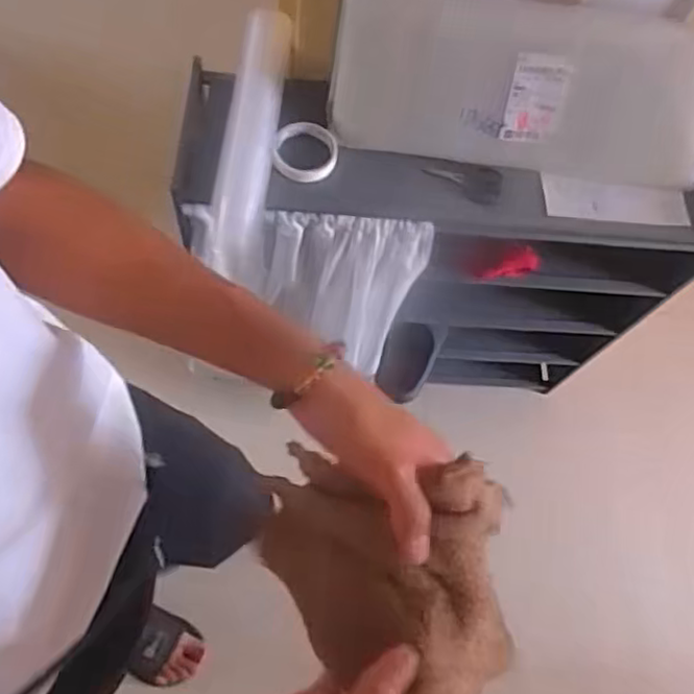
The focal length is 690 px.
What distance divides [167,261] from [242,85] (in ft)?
1.80

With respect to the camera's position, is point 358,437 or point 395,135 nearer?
point 358,437

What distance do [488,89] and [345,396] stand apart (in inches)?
24.07

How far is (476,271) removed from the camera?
3.490ft

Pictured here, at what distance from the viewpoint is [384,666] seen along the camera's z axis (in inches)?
17.04

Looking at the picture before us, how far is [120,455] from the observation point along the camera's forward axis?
1.853 feet

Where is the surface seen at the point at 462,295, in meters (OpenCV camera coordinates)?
(0.217, -0.099, 1.289)

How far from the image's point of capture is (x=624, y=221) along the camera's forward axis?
0.95m

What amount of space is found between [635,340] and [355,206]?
1.42 metres

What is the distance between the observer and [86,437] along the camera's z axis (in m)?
0.54

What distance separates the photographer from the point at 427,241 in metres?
0.96

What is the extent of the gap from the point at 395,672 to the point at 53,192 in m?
0.35

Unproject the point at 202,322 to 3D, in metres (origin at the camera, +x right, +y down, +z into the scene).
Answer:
(-0.088, -0.016, 0.425)

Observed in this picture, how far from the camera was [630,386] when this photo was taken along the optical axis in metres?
2.06

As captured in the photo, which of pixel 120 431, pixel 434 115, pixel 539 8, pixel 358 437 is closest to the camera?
pixel 358 437

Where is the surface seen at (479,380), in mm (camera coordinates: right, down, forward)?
(302, 70, 1595)

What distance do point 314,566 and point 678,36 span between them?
72.2cm

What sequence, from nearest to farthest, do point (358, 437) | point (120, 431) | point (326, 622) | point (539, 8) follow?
point (358, 437), point (326, 622), point (120, 431), point (539, 8)

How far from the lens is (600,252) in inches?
39.95

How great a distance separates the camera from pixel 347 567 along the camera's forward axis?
46.8cm

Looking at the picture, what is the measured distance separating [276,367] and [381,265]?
1.964ft

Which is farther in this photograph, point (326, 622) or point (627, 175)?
point (627, 175)

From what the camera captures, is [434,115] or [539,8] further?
[434,115]
